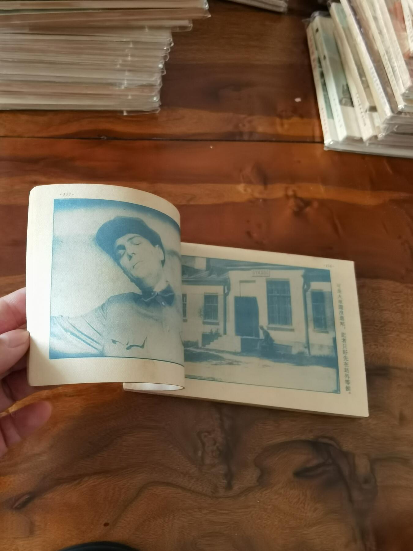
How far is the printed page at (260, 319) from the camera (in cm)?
24.9
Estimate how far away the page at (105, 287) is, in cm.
21.2
